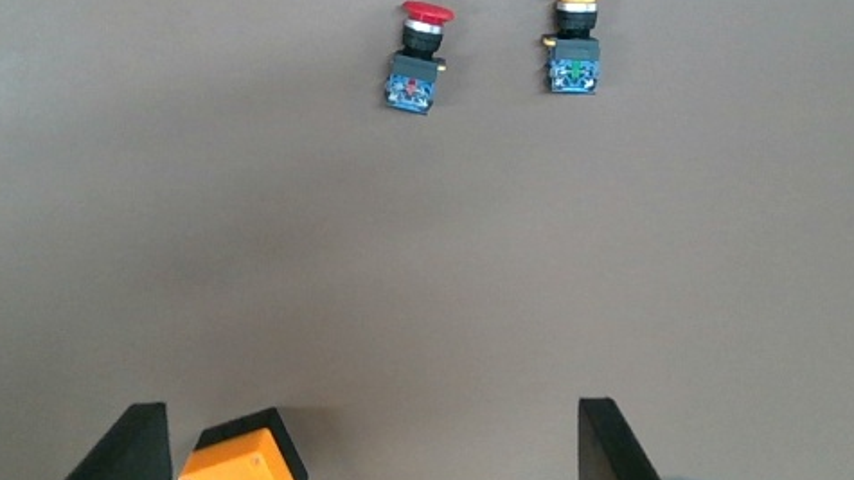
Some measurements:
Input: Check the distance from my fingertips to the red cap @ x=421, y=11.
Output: It's 365 millimetres.
